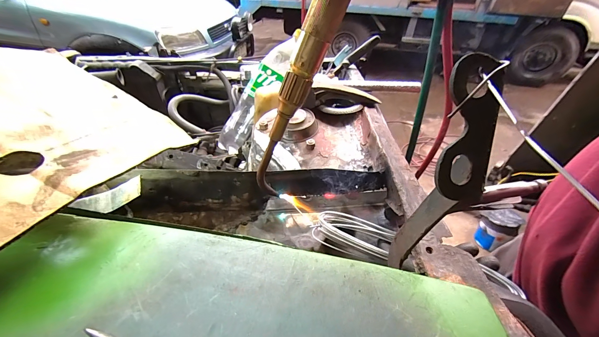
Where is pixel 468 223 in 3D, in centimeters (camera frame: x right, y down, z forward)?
(101.2, 33.0, 163.3)

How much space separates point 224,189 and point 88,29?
2328 millimetres

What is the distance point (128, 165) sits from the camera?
0.678 feet

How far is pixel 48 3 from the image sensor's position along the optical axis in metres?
2.010

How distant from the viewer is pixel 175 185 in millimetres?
317

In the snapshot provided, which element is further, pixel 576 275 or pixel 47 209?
pixel 576 275

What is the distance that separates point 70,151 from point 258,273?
16.1cm

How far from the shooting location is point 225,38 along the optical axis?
2489mm

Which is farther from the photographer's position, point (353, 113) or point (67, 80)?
point (353, 113)

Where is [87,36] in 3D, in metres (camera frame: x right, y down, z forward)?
(-1.464, -0.913, 1.880)

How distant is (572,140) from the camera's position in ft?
5.227

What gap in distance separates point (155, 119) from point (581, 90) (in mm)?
2053

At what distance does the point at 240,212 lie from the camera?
1.158ft

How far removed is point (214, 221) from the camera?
0.340m

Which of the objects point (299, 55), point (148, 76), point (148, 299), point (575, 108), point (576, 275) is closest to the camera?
point (148, 299)

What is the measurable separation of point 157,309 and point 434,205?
0.180m

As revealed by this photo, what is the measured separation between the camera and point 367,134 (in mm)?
430

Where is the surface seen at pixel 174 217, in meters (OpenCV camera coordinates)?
(-0.153, 0.060, 0.333)

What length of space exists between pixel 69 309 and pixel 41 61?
0.274 m

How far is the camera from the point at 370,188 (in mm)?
354

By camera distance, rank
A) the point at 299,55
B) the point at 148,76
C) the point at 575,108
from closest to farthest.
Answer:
the point at 299,55 → the point at 148,76 → the point at 575,108

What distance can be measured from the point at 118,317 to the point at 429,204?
0.652 feet

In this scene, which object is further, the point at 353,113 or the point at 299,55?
the point at 353,113
